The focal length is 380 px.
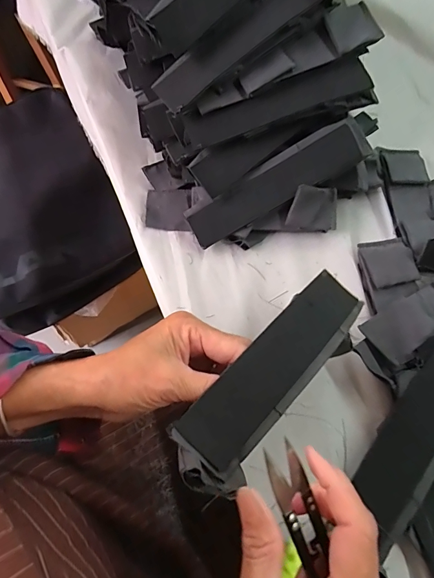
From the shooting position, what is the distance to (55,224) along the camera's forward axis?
0.79 m

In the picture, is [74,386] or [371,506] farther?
[371,506]

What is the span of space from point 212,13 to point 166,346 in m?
0.31

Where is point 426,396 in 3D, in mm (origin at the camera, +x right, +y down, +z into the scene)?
(172, 88, 314)

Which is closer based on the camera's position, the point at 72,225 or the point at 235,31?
the point at 235,31

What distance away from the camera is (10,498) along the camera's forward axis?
11.82 inches

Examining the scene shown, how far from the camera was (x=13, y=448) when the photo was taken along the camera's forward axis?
12.81 inches

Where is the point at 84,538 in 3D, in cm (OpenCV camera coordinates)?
(-10.4, 19.7, 30.1)

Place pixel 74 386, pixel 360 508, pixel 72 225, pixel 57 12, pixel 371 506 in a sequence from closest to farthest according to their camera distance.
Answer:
pixel 360 508 < pixel 74 386 < pixel 371 506 < pixel 57 12 < pixel 72 225

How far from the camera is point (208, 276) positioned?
38.6cm

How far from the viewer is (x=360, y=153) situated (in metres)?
0.39

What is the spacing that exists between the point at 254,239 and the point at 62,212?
1.785 ft

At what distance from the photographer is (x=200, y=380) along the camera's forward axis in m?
0.24

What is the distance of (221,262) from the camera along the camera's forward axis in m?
0.39

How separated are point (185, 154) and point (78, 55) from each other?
28.3 cm

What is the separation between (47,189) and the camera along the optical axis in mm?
807

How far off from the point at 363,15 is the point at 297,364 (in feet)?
1.19

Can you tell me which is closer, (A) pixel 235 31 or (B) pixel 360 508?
(B) pixel 360 508

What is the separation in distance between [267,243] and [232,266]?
48mm

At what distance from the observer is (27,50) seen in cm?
120.4

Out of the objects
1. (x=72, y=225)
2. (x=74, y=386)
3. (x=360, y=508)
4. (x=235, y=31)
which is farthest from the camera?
(x=72, y=225)

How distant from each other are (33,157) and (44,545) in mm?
760

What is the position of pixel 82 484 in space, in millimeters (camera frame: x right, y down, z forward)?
(-116, 169, 330)
